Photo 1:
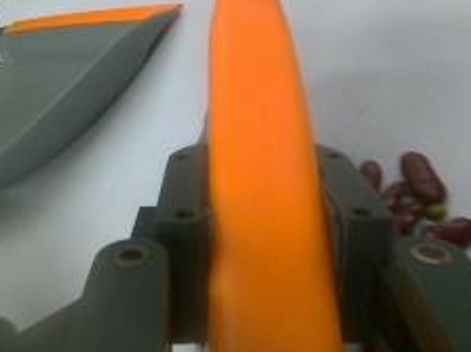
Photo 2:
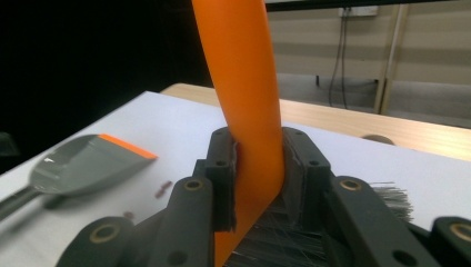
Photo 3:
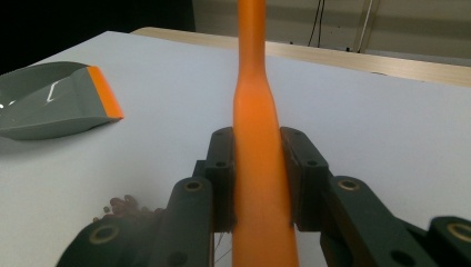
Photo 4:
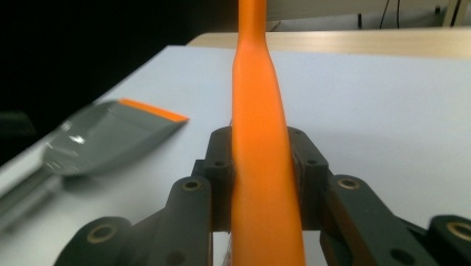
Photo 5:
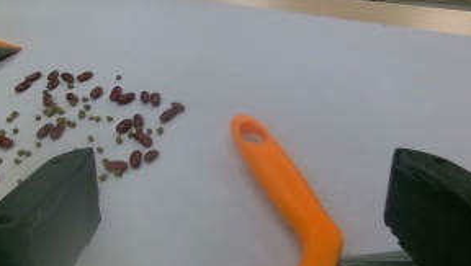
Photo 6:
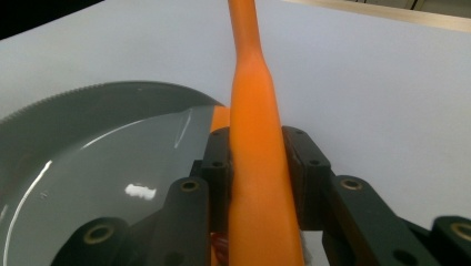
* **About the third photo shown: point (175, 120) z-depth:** 27.1 centimeters.
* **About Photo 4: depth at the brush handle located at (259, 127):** 8.7 centimeters.
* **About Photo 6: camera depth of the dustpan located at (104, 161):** 18.0 centimeters.
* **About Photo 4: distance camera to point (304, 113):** 25.4 centimeters.
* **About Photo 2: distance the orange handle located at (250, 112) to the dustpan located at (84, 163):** 44.0 centimeters.
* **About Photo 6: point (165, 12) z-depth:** 36.7 centimeters.
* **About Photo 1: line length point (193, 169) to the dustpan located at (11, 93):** 24.0 centimeters.
